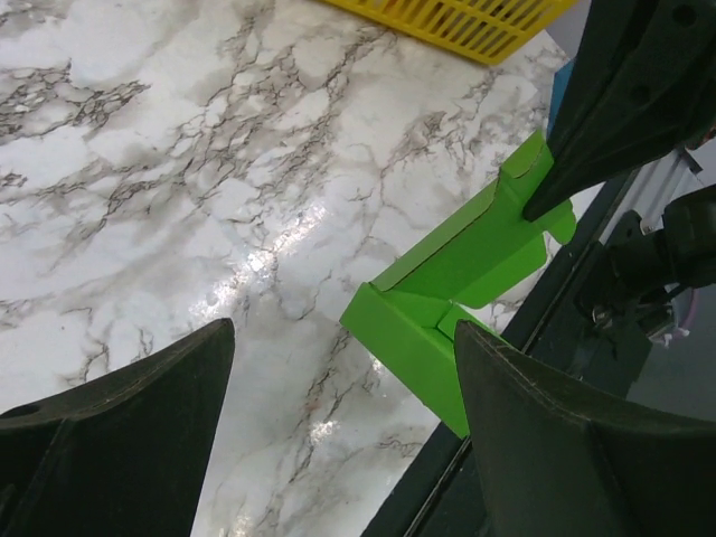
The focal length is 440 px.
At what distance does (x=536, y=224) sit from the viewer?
262 mm

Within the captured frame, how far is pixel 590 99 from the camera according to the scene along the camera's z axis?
19.4cm

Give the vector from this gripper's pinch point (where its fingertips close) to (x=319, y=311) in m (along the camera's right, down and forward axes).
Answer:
(-0.028, 0.012, 0.213)

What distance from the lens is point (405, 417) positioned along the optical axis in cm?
36.5

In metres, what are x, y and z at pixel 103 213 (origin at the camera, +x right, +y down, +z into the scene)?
(-0.188, -0.044, 0.316)

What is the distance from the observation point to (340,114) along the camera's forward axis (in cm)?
43.6

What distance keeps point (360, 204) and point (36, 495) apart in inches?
14.46

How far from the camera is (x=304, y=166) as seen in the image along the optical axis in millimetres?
400

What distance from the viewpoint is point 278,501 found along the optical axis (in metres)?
0.305

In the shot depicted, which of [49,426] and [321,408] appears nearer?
[49,426]

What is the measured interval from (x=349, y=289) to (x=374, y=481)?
15.5cm

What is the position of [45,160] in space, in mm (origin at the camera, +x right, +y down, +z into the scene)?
(-227, -81, 311)

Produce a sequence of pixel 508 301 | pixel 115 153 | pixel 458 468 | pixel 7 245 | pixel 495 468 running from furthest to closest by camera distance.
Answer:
1. pixel 508 301
2. pixel 458 468
3. pixel 115 153
4. pixel 7 245
5. pixel 495 468

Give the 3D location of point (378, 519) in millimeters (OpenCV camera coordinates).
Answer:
(13, 187, 331)

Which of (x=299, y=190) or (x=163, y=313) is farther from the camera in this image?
(x=299, y=190)

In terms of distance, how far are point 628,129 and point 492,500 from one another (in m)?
0.182

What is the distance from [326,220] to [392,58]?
231 mm

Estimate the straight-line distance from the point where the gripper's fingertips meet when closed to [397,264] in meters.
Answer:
0.066

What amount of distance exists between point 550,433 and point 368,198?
1.173 ft

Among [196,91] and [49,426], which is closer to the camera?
[49,426]

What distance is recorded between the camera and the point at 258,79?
40.9 centimetres

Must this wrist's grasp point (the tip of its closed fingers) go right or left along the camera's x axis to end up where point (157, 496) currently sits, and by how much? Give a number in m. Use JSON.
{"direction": "left", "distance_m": 0.038}

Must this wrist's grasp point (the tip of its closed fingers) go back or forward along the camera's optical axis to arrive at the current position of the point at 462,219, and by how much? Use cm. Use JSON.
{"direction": "forward", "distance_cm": 4.4}

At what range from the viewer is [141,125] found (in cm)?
34.8

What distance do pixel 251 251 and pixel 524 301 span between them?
0.939 ft

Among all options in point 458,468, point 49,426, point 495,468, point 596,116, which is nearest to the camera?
point 49,426

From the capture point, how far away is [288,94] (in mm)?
417
